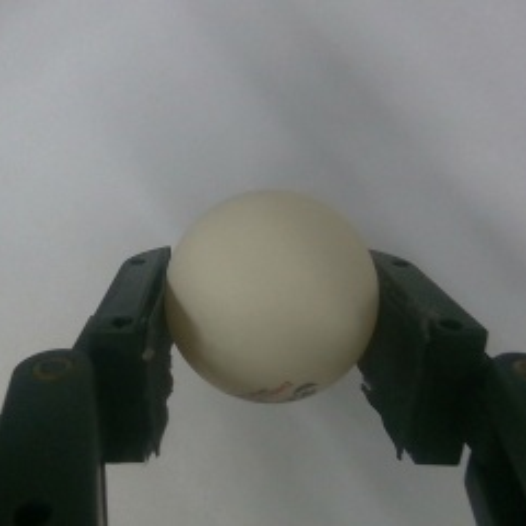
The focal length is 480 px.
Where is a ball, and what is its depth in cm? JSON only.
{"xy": [272, 296], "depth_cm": 8.0}
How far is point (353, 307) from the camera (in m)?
0.084
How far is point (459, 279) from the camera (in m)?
0.179
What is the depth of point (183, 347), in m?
0.089
